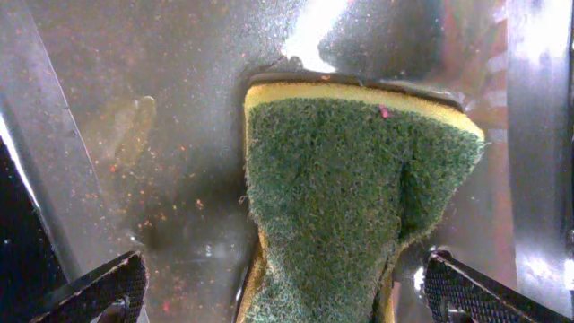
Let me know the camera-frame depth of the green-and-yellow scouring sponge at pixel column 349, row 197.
7.7 cm
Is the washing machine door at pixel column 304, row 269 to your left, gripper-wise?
No washing machine door in this image
